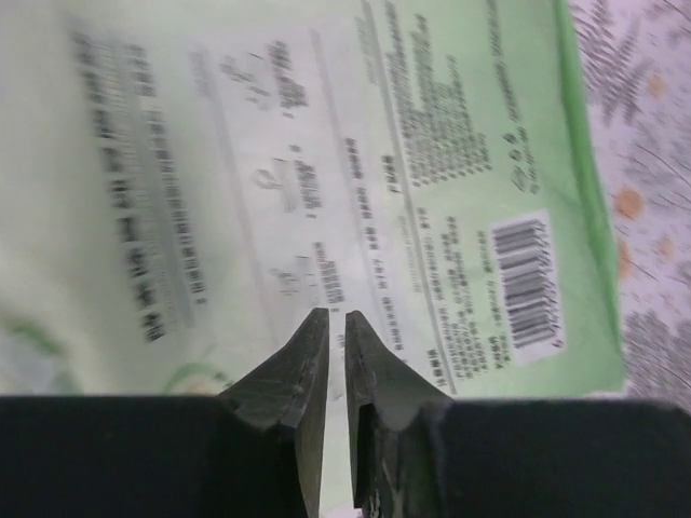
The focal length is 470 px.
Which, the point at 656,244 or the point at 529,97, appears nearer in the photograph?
the point at 529,97

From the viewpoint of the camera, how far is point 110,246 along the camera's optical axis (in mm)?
178

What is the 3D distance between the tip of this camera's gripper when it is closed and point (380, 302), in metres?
0.07

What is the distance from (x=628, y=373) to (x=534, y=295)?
133 mm

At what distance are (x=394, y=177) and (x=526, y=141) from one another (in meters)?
0.07

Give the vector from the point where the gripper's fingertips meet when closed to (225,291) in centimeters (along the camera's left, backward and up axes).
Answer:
(5.1, -5.7, 0.5)

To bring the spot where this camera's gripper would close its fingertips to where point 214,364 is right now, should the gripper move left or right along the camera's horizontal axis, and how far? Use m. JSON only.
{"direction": "left", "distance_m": 0.056}

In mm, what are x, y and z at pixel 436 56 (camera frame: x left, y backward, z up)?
(-42, -214, 92)

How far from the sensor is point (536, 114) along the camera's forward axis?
0.743ft

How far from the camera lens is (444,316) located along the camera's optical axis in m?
0.23

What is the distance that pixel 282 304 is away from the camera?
0.697 ft

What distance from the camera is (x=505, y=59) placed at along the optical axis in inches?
8.76

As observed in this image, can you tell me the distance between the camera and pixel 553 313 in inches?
9.22

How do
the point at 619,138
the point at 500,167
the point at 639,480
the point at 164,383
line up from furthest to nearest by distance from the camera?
the point at 619,138, the point at 500,167, the point at 164,383, the point at 639,480

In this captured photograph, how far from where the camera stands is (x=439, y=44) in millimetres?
214

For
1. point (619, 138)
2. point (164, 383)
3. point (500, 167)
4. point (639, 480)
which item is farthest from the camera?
point (619, 138)

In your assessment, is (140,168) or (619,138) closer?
(140,168)

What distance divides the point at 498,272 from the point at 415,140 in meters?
0.07

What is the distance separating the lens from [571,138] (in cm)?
23.8

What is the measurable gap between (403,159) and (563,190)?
0.08m

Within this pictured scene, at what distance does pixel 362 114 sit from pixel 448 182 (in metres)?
0.05

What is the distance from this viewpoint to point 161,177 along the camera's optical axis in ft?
0.65

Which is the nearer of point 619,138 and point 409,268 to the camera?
point 409,268

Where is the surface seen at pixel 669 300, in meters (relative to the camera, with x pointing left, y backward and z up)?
(-0.221, -0.318, -0.028)

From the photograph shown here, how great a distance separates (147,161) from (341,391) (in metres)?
0.13

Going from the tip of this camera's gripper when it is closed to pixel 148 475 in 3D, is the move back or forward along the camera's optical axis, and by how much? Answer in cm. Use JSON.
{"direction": "back", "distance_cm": 11.7}

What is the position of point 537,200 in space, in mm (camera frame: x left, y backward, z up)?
(-92, -225, 28)
